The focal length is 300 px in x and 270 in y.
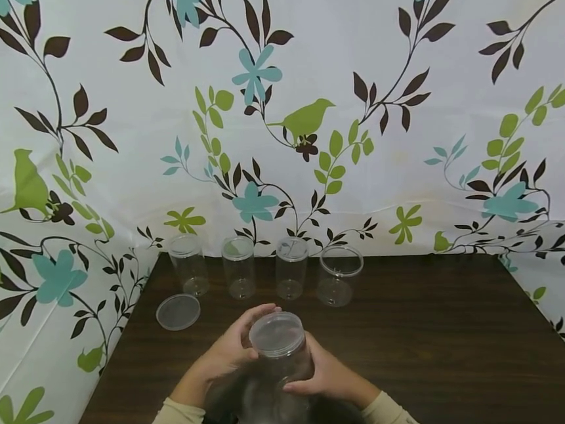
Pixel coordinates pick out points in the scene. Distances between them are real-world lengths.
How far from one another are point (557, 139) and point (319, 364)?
2.029ft

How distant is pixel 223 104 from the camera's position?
1.676 feet

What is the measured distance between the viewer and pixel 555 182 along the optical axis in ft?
2.021

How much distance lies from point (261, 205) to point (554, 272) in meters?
0.710

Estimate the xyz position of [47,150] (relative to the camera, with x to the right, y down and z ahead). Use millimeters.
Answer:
(-337, -98, 430)

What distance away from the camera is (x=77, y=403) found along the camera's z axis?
1.697 ft

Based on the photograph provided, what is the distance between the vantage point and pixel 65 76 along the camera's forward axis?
42.5 centimetres

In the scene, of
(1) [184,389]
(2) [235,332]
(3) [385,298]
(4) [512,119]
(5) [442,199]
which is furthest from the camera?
(3) [385,298]

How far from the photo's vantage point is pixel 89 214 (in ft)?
1.604

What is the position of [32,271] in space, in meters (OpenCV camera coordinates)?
(-0.364, 0.096, 0.432)

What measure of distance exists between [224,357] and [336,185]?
0.403 meters

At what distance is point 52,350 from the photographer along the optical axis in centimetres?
46.7

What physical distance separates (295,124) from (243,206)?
245 millimetres

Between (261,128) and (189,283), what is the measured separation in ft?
1.579

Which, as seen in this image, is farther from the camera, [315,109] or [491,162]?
[491,162]

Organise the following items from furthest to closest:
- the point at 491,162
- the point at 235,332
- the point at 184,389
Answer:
the point at 491,162
the point at 235,332
the point at 184,389

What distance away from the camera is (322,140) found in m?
0.551

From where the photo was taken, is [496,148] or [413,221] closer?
[496,148]

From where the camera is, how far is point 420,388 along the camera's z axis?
22.78 inches

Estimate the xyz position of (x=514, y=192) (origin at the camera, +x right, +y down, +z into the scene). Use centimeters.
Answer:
(49.4, -4.6, 64.6)

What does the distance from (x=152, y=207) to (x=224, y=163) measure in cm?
20.8

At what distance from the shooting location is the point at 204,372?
0.425 metres

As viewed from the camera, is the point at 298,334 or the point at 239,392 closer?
the point at 298,334
